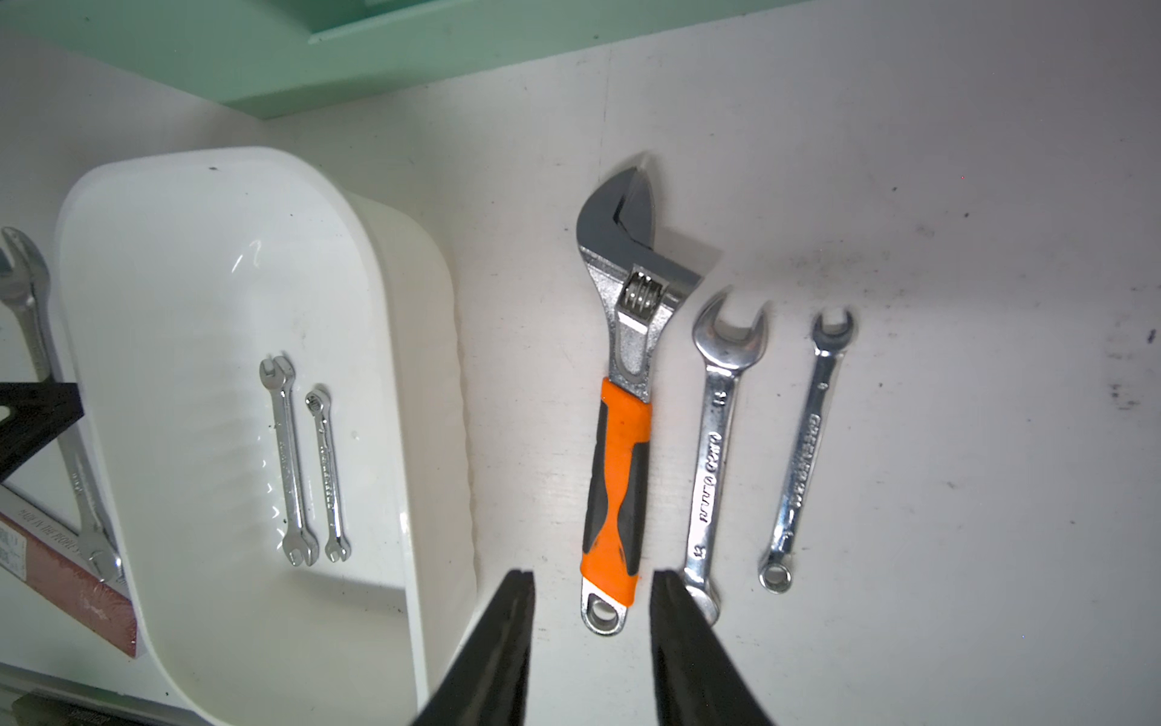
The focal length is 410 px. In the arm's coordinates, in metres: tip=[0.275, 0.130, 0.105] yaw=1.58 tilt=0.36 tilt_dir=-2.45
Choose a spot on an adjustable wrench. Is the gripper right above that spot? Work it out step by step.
Adjustable wrench: pixel (618, 452)
Going straight down, the gripper lands at: (630, 448)
Error right in the image ~ -0.005 m
Error up in the image ~ -0.002 m
Image right, in the arm's axes = (cos(yaw), sin(yaw)) = (cos(1.58), sin(1.58)) = (-0.009, 1.000)
Image up, in the arm's axes = (-sin(yaw), cos(yaw)) = (-1.000, -0.009)
Move = error right * image right + error up * image up = -0.005 * (-0.009, 1.000) + (-0.002) * (-1.000, -0.009) = (0.002, -0.005) m
New position = tip + move = (0.275, 0.130) + (0.002, -0.005) = (0.277, 0.125) m
Distance to move = sqrt(0.002**2 + (-0.005)**2) = 0.005 m
Lined up (within 0.02 m)? 0.005 < 0.02, so yes
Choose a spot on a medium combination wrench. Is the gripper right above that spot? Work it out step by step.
Medium combination wrench: pixel (713, 439)
Going straight down, the gripper lands at: (630, 448)
Error right in the image ~ 0.036 m
Error up in the image ~ 0.004 m
Image right, in the arm's axes = (cos(yaw), sin(yaw)) = (cos(1.58), sin(1.58)) = (-0.009, 1.000)
Image up, in the arm's axes = (-sin(yaw), cos(yaw)) = (-1.000, -0.009)
Move = error right * image right + error up * image up = 0.036 * (-0.009, 1.000) + 0.004 * (-1.000, -0.009) = (-0.004, 0.036) m
New position = tip + move = (0.275, 0.130) + (-0.004, 0.036) = (0.271, 0.166) m
Distance to move = sqrt((-0.004)**2 + 0.036**2) = 0.036 m
Lined up (within 0.02 m)? 0.036 >= 0.02, so no
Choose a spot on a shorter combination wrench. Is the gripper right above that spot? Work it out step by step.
Shorter combination wrench: pixel (808, 452)
Going straight down, the gripper lands at: (630, 448)
Error right in the image ~ 0.074 m
Error up in the image ~ 0.001 m
Image right, in the arm's axes = (cos(yaw), sin(yaw)) = (cos(1.58), sin(1.58)) = (-0.009, 1.000)
Image up, in the arm's axes = (-sin(yaw), cos(yaw)) = (-1.000, -0.009)
Move = error right * image right + error up * image up = 0.074 * (-0.009, 1.000) + 0.001 * (-1.000, -0.009) = (-0.002, 0.074) m
New position = tip + move = (0.275, 0.130) + (-0.002, 0.074) = (0.273, 0.204) m
Distance to move = sqrt((-0.002)**2 + 0.074**2) = 0.074 m
Lined up (within 0.02 m)? 0.074 >= 0.02, so no
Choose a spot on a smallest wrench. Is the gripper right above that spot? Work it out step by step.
Smallest wrench: pixel (328, 477)
Going straight down, the gripper lands at: (630, 448)
Error right in the image ~ -0.173 m
Error up in the image ~ -0.037 m
Image right, in the arm's axes = (cos(yaw), sin(yaw)) = (cos(1.58), sin(1.58)) = (-0.009, 1.000)
Image up, in the arm's axes = (-sin(yaw), cos(yaw)) = (-1.000, -0.009)
Move = error right * image right + error up * image up = -0.173 * (-0.009, 1.000) + (-0.037) * (-1.000, -0.009) = (0.039, -0.173) m
New position = tip + move = (0.275, 0.130) + (0.039, -0.173) = (0.314, -0.043) m
Distance to move = sqrt(0.039**2 + (-0.173)**2) = 0.177 m
Lined up (within 0.02 m)? 0.177 >= 0.02, so no
